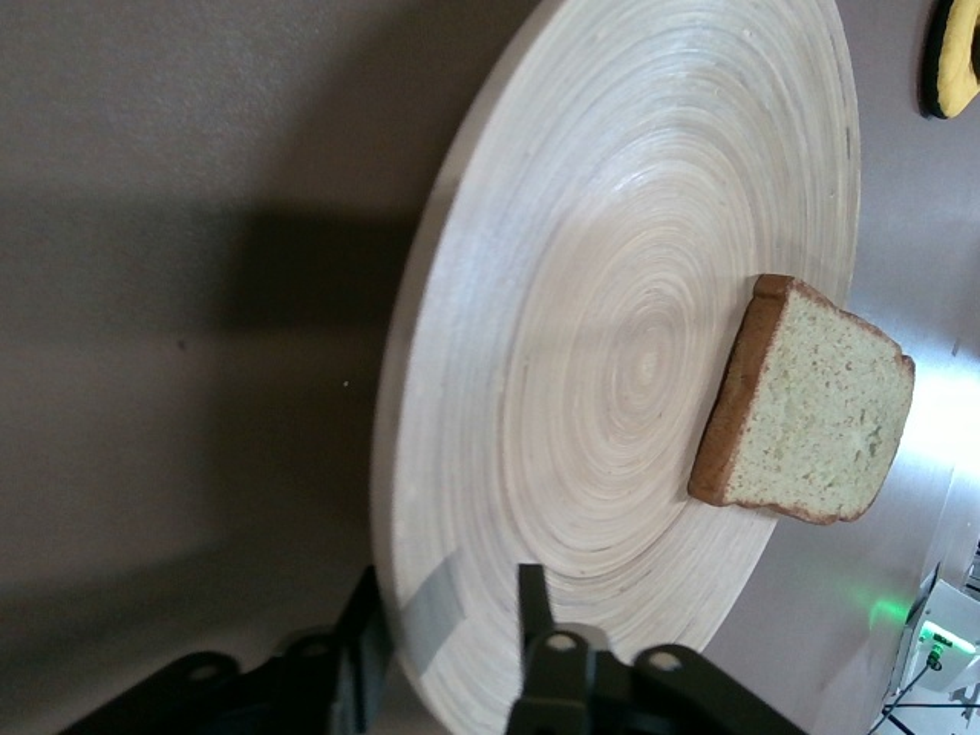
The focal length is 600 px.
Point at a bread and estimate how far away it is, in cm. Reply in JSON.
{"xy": [801, 437], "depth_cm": 29.0}
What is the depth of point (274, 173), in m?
0.143
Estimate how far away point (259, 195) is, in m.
0.142
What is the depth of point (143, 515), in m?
0.142
